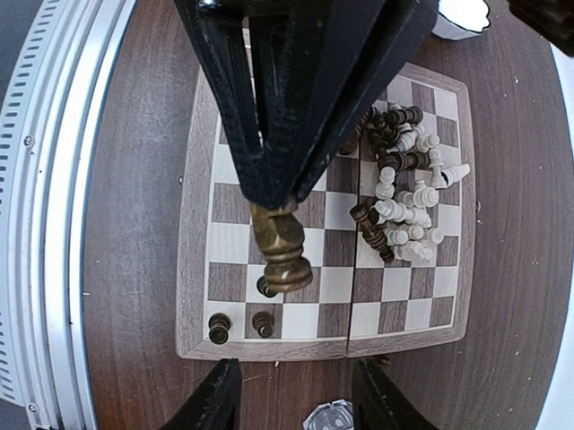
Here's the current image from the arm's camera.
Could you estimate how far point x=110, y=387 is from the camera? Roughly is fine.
220 mm.

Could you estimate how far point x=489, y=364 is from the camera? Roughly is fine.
316 mm.

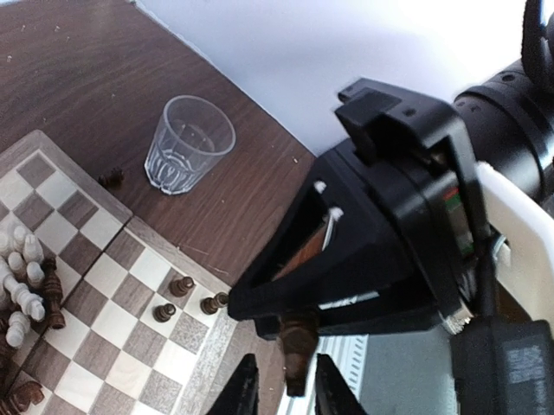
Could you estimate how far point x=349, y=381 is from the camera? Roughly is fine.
354 mm.

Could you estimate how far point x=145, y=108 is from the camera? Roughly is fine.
357 mm.

